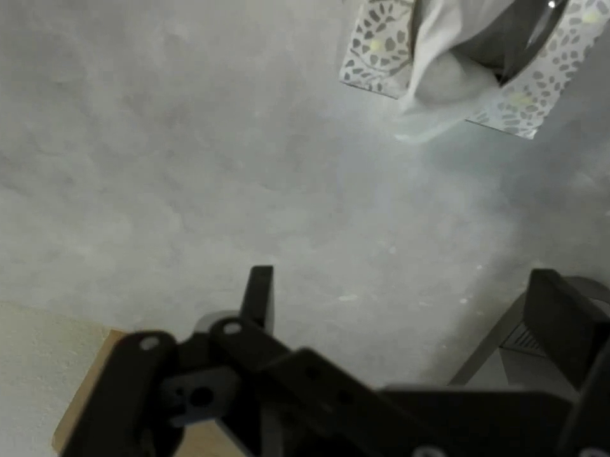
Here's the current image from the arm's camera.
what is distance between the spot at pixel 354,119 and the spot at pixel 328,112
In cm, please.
2.4
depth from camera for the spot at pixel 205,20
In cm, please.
37.0
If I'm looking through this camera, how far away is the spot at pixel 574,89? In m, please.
0.366
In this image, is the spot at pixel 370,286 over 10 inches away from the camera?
yes
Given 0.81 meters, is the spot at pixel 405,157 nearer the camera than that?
yes
